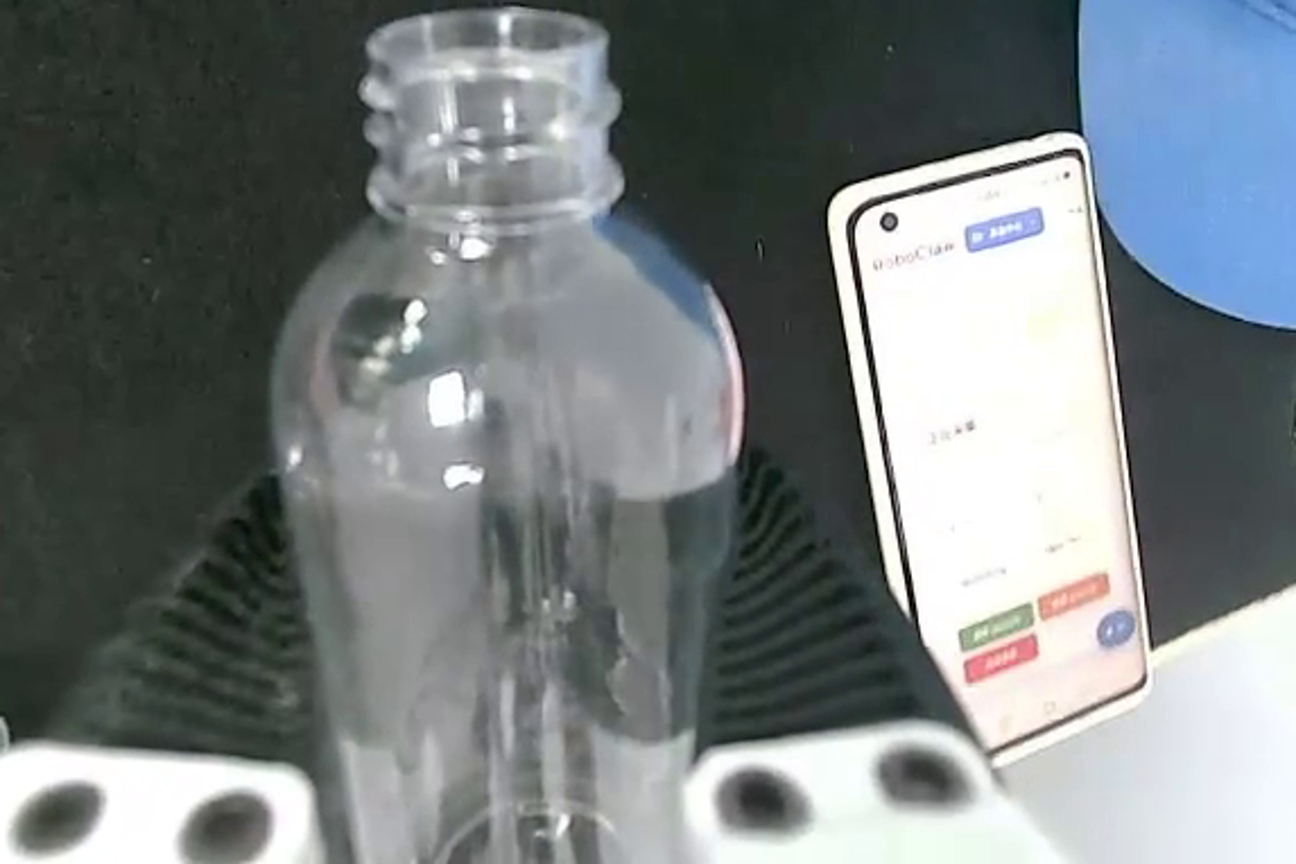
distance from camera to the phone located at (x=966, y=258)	25 cm
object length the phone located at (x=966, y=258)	16 cm
